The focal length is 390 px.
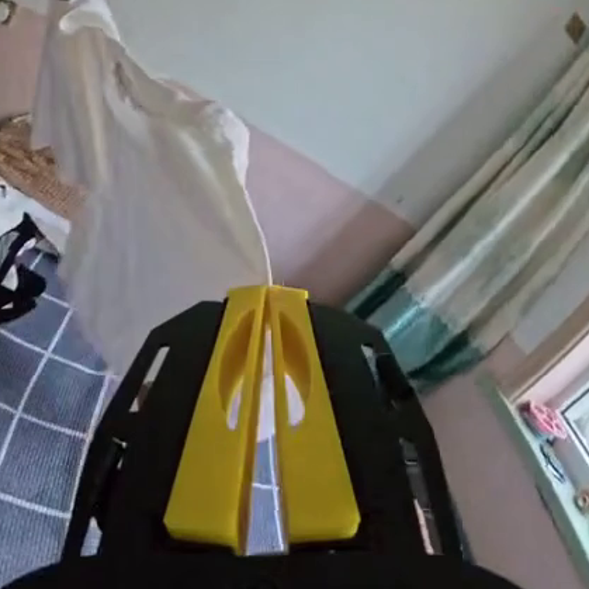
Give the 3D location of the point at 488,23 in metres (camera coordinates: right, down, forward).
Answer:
(0.708, -0.977, 1.123)

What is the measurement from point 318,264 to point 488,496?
111.4 cm

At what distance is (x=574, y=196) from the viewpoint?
3.710 feet

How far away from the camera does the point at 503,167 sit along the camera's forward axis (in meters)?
1.311

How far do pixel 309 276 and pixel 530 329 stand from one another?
0.914 meters

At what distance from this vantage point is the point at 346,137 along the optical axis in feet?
4.449

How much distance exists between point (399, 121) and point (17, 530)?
160.3 centimetres

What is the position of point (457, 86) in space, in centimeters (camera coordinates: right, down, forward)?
(60.8, -76.8, 126.9)

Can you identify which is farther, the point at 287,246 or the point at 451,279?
the point at 287,246

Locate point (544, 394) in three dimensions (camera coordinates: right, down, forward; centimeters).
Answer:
(88.1, 34.9, 119.5)

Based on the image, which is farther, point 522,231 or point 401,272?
point 401,272

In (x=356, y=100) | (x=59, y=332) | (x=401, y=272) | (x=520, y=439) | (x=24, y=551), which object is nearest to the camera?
(x=24, y=551)

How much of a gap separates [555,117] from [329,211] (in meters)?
0.962

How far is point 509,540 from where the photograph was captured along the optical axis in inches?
38.41

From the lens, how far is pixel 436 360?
1484 mm

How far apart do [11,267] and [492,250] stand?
148.7 centimetres

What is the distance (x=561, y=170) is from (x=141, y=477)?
148.9 centimetres

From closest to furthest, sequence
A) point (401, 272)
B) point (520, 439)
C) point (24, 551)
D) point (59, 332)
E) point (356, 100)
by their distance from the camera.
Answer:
point (24, 551)
point (59, 332)
point (520, 439)
point (356, 100)
point (401, 272)

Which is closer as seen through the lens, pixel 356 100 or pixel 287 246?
pixel 356 100

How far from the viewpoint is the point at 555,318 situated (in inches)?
46.15

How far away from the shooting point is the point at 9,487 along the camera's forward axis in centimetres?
56.8

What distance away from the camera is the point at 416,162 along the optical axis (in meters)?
1.441

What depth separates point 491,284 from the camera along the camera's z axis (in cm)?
131.6
